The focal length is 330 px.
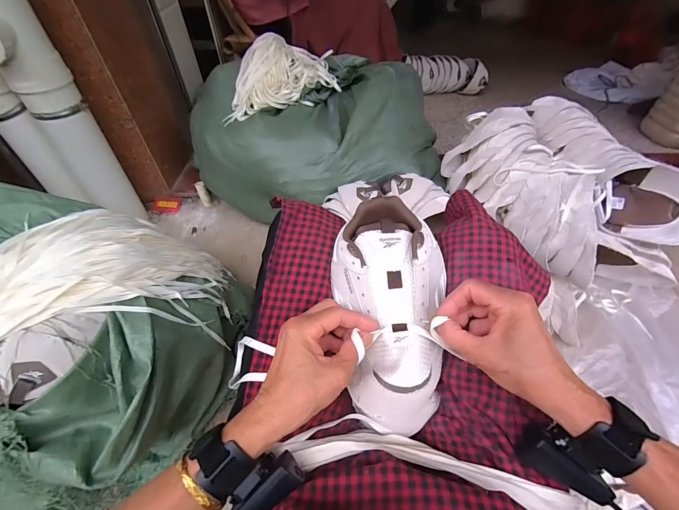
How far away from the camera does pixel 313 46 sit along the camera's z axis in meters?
1.132

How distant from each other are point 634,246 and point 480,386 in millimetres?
683

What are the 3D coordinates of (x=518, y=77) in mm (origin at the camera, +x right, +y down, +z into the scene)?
(917, -909, 1676)

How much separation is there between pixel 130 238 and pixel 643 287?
1.132m

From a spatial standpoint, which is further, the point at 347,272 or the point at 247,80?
the point at 247,80

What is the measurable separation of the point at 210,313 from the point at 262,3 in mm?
1040

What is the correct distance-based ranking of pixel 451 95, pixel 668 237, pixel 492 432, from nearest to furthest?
pixel 492 432, pixel 668 237, pixel 451 95

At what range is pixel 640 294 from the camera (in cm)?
78.8

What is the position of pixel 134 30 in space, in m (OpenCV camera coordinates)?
(-0.535, -0.583, 0.850)

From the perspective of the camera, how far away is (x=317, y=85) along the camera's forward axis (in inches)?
34.23

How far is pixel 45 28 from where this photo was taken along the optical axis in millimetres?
696

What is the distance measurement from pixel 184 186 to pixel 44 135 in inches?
13.70

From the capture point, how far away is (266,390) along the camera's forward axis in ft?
0.941

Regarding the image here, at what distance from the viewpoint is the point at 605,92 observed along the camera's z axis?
136.4 cm

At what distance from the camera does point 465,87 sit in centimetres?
140.7

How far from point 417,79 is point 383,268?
77.9 centimetres

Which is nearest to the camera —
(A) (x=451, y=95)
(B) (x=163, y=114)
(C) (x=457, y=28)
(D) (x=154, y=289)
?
(D) (x=154, y=289)

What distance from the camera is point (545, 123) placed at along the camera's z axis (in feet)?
2.570

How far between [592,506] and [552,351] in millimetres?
462

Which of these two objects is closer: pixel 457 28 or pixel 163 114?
pixel 163 114

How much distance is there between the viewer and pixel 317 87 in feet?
2.863

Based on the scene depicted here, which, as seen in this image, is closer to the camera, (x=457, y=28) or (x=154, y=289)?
(x=154, y=289)

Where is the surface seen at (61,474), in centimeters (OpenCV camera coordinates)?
(-36.8, 29.0, 43.1)
